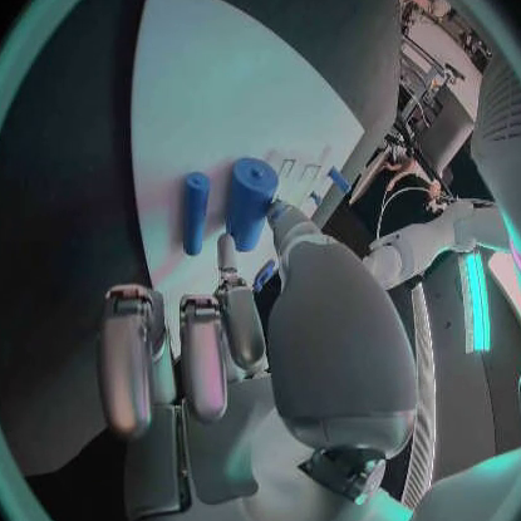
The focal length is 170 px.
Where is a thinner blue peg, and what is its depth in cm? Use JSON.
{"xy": [195, 210], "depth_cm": 9.2}
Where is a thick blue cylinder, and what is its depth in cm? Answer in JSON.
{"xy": [250, 200], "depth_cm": 11.3}
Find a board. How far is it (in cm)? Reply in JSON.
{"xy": [221, 92], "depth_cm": 6.5}
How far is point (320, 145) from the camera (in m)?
0.178
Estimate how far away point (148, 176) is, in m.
0.067
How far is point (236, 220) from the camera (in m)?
0.129
